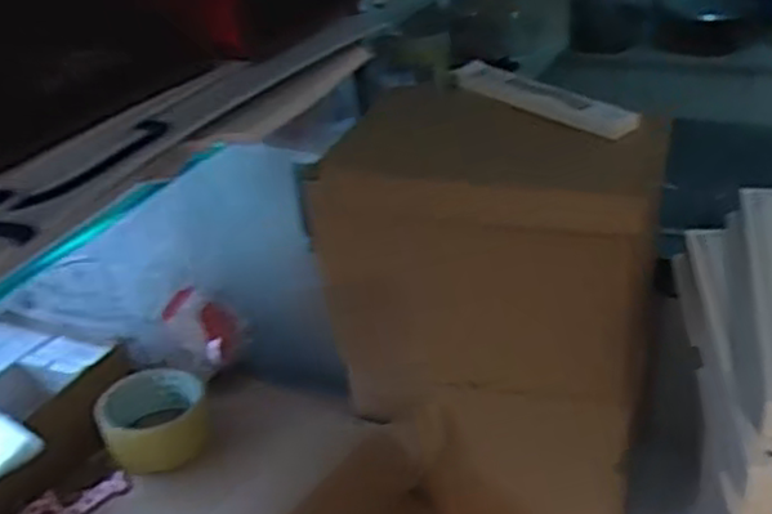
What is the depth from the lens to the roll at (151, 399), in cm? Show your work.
Edges: (94, 419), (208, 419)
Real size across the view ≈ 9.8 cm
Size in the image = 208 - 94 = 114 px
Focal length ≈ 840 px
Distance = focal length × real size / size in the image = 840 × 9.8 / 114 = 72.2 cm
